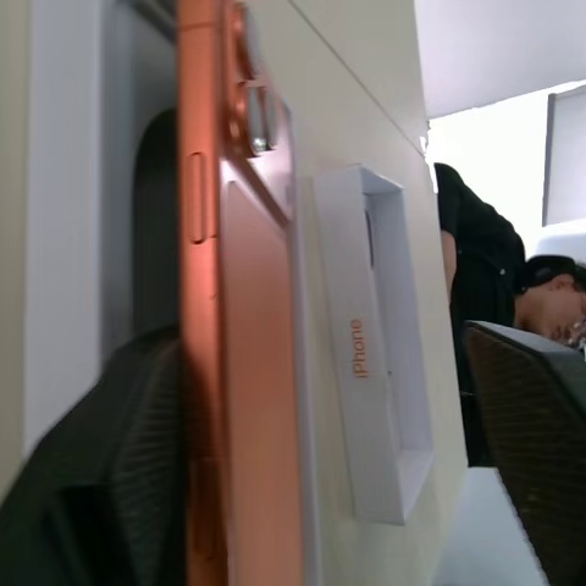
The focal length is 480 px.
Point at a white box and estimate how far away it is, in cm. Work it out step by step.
Pixel: (369, 277)
Edges: (356, 167), (400, 524)
Size in pixels = sqrt((400 - 356)^2 + (524 - 167)^2) = 360 px
Physical size ≈ 19.6 cm
Depth = focal length * physical size / size in pixels = 480 * 19.6 / 360 = 26.1 cm
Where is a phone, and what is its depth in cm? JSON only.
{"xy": [236, 170], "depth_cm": 10.0}
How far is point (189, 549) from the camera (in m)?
0.077
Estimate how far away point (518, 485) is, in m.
0.079
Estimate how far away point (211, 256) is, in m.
0.083
